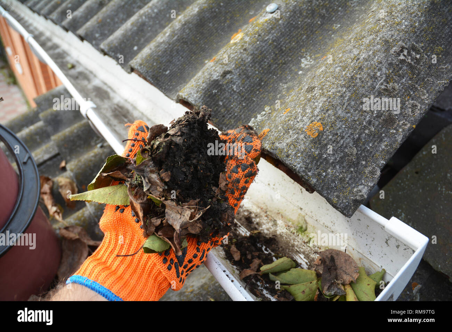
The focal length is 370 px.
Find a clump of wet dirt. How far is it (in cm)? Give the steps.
Location: (180, 182)
Edges: (179, 118), (179, 254)
Apparent size = 254 − 118 = 136 px
Actual size ≈ 12.1 cm
Distance from the camera = focal length × actual size / apparent size = 370 × 12.1 / 136 = 32.9 cm
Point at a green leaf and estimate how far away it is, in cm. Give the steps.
Location: (105, 195)
Edges: (69, 196), (128, 194)
Apparent size = √((128 − 69)² + (196 − 194)²) = 59 px
Actual size ≈ 5.5 cm
Distance from the camera = focal length × actual size / apparent size = 370 × 5.5 / 59 = 34.5 cm
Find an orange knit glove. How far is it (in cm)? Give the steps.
Location: (130, 234)
Edges: (98, 292), (257, 137)
Apparent size = √((257 − 98)² + (292 − 137)²) = 222 px
Actual size ≈ 21.1 cm
Distance from the camera = focal length × actual size / apparent size = 370 × 21.1 / 222 = 35.2 cm
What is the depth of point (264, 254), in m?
0.428
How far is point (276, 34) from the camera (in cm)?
43.2
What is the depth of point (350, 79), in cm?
35.7
